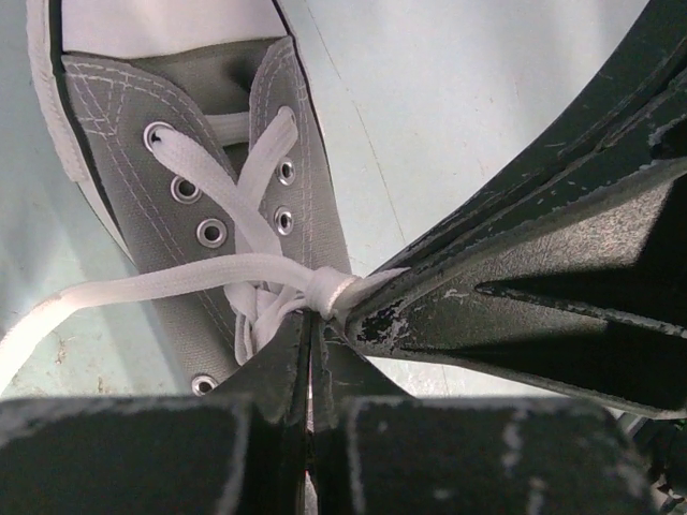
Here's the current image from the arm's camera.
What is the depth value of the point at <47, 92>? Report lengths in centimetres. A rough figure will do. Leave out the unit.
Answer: 13
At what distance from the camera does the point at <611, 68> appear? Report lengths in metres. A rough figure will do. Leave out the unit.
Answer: 0.11
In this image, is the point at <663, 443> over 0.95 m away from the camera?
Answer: no
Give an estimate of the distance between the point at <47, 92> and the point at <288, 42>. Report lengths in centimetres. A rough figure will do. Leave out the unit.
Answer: 8
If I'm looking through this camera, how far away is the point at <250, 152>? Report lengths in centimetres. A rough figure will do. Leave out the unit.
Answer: 14
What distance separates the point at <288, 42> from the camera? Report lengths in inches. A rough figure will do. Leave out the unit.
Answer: 6
